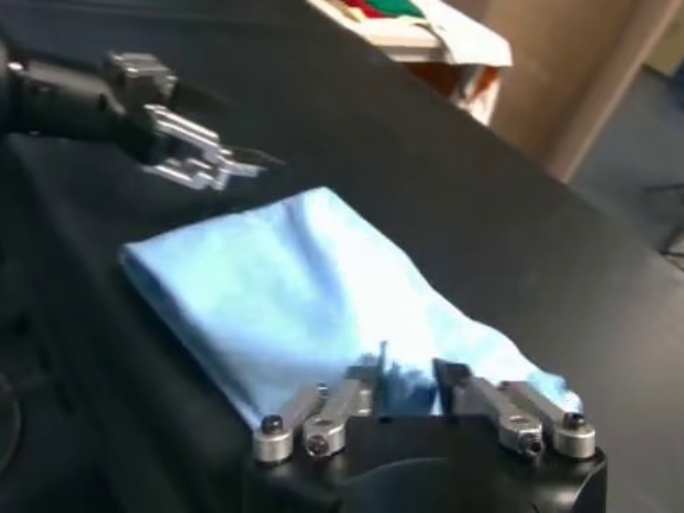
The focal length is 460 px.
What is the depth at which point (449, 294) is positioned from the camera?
1.288 ft

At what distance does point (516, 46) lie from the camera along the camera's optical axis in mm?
1813

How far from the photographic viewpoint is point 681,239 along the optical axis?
2139 millimetres

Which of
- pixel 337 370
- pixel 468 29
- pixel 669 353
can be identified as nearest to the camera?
pixel 337 370

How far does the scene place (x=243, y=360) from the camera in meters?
0.266

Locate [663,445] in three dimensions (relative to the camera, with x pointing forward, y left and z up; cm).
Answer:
(32.8, -25.0, -14.7)

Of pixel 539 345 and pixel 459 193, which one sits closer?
pixel 539 345

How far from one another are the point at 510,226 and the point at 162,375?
0.386m

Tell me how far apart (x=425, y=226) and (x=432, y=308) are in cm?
16.3

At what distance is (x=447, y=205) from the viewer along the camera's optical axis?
49.9 centimetres

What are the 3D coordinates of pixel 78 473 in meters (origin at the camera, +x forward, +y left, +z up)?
(0.953, 0.523, -0.433)

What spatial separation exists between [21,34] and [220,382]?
1.593 ft

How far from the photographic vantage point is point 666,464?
12.39 inches

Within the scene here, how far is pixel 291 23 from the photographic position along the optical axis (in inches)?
31.14

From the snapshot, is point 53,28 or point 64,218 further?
point 53,28

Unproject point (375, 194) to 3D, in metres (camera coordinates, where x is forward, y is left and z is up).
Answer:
(0.478, -0.036, 0.064)

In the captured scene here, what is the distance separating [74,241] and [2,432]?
0.886 m

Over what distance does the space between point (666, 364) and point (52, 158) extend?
0.563 m

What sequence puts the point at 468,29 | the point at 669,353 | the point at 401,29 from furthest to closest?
the point at 468,29, the point at 401,29, the point at 669,353

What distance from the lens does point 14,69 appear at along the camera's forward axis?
0.270m

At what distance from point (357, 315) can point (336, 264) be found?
43 millimetres

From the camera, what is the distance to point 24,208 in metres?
0.357
